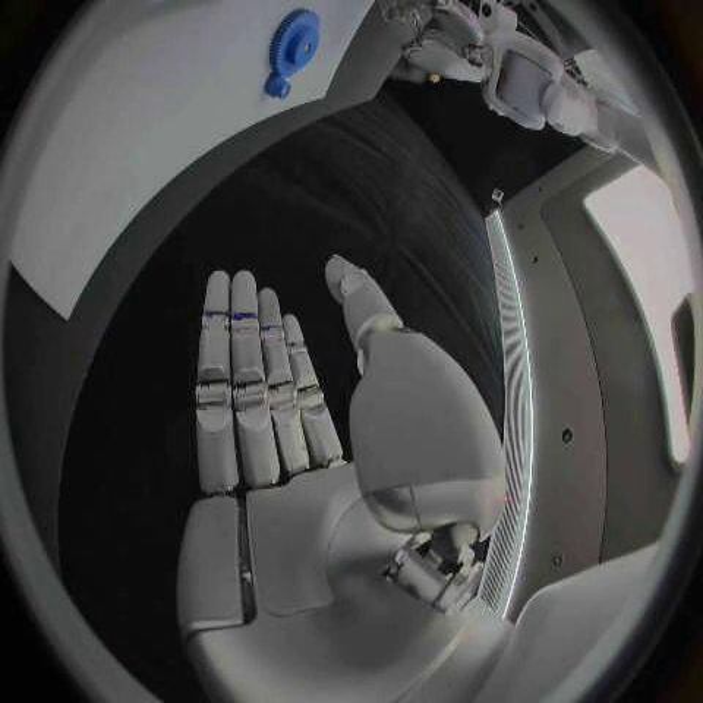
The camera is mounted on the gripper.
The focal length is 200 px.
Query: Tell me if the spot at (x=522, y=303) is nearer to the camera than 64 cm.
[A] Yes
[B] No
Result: B
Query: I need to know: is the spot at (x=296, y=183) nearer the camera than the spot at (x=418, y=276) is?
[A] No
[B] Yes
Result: B
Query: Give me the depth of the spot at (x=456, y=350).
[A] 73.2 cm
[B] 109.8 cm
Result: B
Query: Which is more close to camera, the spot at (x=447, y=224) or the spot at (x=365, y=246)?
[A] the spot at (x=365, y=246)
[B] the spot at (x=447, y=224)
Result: A
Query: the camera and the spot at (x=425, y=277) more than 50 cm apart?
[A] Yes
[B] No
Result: A
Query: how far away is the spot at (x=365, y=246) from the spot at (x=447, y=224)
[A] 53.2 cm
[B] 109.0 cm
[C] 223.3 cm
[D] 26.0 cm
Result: B
